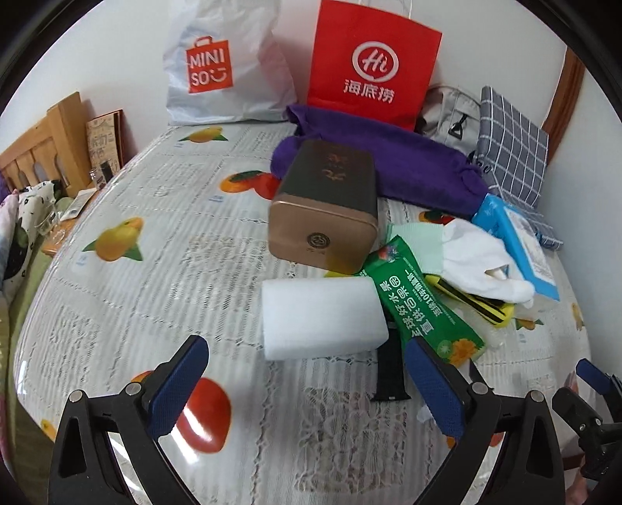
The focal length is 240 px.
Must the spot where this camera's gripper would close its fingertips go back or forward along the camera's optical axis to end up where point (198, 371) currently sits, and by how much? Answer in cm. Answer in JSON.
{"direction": "back", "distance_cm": 3.6}

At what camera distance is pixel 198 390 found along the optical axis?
0.135 m

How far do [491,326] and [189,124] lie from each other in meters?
0.552

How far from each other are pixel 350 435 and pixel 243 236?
0.189m

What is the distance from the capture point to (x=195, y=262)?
0.193 m

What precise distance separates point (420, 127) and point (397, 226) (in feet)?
1.235

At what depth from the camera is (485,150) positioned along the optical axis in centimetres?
31.9

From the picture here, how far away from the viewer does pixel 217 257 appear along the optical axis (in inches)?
7.87

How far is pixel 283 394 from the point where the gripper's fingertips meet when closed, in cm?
5.2

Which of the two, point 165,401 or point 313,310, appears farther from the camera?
point 313,310

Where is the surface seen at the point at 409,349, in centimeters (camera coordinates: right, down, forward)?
(4.9, 3.8, 10.4)

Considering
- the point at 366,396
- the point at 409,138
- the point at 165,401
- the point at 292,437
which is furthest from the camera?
the point at 409,138

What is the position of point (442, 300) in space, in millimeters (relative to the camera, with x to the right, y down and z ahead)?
(110, 25, 172)

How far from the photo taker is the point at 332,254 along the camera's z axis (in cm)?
19.1

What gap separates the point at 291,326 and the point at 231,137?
0.335 metres

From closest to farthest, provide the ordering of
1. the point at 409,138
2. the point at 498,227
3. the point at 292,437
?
the point at 292,437 < the point at 498,227 < the point at 409,138

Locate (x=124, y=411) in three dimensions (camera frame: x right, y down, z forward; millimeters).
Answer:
(-58, 45, 49)

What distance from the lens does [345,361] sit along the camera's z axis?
0.532ft

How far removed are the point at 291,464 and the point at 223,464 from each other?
0.044 metres

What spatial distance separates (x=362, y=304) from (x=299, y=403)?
0.079 m

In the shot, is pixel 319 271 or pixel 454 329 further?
pixel 319 271

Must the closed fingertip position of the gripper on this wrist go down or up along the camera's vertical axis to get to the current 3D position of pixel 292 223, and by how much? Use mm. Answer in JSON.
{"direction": "up", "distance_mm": 69}

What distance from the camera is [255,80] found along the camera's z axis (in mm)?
290

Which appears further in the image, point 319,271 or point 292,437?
point 319,271

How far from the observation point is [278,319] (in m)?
0.142

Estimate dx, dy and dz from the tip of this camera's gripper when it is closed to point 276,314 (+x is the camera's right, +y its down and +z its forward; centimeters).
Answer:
(-1.9, -0.8, 1.4)

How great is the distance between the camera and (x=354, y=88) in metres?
0.348
